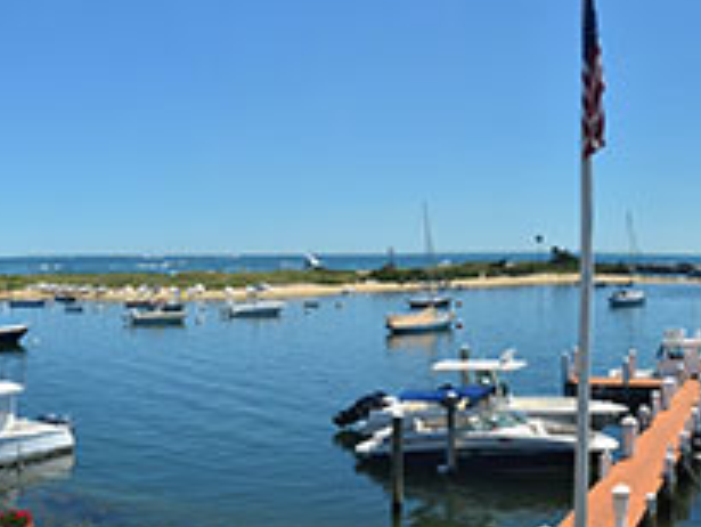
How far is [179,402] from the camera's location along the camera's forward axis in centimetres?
3453

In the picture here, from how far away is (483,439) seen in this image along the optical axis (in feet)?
82.8

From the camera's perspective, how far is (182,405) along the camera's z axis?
33936 mm

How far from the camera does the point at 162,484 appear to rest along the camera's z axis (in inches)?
931

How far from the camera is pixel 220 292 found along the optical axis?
7407cm

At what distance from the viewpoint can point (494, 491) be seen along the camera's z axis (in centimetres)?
2459

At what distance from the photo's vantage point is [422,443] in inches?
1003

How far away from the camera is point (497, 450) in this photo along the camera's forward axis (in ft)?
83.0

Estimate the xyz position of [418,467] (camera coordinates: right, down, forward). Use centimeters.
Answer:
(106, 400, 2554)

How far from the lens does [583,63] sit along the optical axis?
10.0m
